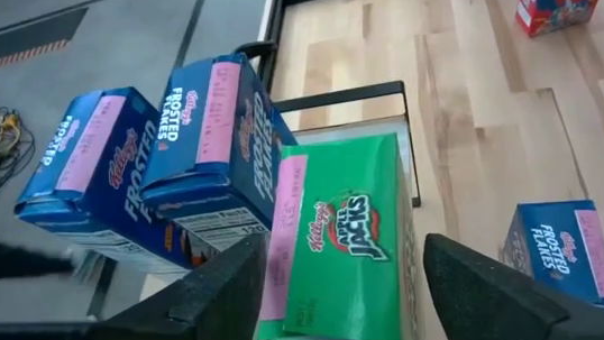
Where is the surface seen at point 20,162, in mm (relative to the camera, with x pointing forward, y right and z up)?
(2263, -1723, 46)

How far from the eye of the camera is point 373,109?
0.910 ft

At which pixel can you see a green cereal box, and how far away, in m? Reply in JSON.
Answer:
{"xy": [346, 204], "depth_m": 0.105}

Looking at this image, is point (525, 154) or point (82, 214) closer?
point (82, 214)

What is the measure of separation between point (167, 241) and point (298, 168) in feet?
0.380

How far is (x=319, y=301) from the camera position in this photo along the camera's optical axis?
0.299 ft

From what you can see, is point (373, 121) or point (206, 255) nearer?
point (206, 255)

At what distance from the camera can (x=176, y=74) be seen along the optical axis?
0.174m

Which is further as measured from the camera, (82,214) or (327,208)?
(82,214)

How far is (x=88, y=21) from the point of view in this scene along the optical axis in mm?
3004

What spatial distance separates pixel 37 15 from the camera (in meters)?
3.413

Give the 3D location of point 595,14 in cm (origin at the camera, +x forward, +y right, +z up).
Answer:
(43.7, 35.8, 19.0)

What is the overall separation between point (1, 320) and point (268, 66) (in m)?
1.901

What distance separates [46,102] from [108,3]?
104.8cm

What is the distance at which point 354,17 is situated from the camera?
0.586 metres

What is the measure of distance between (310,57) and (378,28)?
112 mm

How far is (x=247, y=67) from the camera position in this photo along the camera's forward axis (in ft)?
0.568

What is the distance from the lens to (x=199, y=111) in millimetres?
153
